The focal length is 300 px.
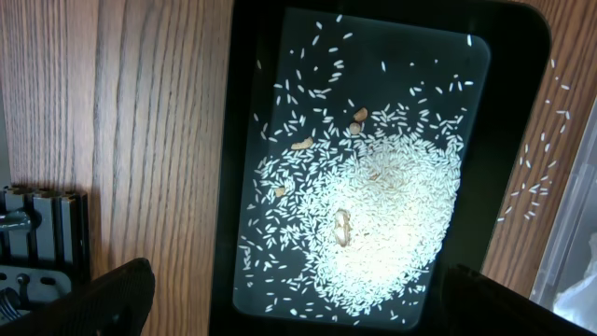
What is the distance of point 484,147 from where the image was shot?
0.23 meters

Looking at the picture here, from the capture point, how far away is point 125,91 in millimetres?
221

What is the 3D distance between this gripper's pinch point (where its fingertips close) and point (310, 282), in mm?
175

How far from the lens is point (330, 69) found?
0.715 feet

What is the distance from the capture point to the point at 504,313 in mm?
68

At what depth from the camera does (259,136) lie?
0.750 ft

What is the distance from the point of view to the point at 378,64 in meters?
0.22

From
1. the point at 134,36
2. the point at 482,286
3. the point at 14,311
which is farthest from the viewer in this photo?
the point at 14,311

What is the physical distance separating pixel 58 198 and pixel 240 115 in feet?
0.49

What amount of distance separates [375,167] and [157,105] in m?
0.17

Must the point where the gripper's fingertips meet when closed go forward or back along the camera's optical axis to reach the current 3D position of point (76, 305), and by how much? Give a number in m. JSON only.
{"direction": "back", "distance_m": 0.031}

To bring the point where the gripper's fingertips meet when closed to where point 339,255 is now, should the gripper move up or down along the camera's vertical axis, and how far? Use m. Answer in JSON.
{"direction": "down", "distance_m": 0.038}

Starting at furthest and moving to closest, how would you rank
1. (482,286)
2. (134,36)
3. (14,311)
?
1. (14,311)
2. (134,36)
3. (482,286)

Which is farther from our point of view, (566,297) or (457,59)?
(566,297)

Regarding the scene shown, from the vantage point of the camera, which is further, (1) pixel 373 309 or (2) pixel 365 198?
(1) pixel 373 309

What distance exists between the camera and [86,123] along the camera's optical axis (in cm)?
22.6

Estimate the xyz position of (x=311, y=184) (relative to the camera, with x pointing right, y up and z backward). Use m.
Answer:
(0.009, -0.012, -0.237)

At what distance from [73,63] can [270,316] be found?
254mm

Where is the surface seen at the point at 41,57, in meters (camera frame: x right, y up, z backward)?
(-0.184, 0.080, -0.215)

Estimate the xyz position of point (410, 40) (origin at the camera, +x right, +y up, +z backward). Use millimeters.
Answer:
(79, 91, -214)

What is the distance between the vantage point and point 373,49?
0.21 metres

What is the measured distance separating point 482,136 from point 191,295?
0.27 m

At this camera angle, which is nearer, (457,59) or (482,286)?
(482,286)

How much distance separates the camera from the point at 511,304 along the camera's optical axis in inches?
2.64

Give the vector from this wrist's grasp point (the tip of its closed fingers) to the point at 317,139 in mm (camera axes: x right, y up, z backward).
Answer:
(15, 56, -134)

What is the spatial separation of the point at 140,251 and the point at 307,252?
0.458 ft

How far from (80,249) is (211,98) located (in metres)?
0.16
